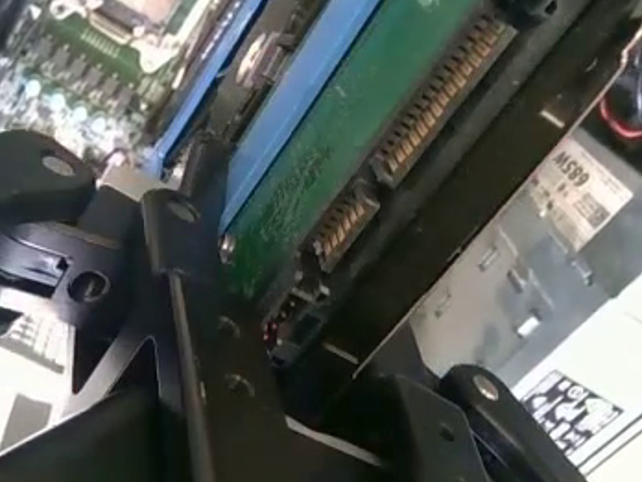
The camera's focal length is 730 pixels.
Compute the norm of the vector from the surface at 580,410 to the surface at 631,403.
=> 2.5 centimetres.
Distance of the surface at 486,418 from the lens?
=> 11.3 centimetres.
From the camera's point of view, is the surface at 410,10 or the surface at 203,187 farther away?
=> The surface at 203,187.
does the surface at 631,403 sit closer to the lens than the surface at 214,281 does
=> No.
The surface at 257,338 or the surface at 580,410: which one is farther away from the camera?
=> The surface at 580,410.
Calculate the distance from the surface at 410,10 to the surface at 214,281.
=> 4.8 centimetres.
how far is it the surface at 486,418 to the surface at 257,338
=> 4.2 centimetres.
